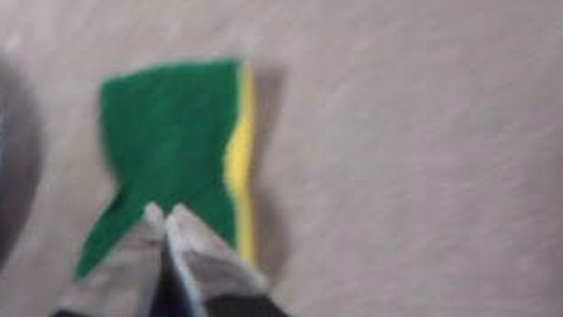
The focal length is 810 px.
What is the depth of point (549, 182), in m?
0.292
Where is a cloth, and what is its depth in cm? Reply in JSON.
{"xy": [178, 159], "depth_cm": 32.3}
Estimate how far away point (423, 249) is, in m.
0.298
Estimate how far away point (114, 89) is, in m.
0.361
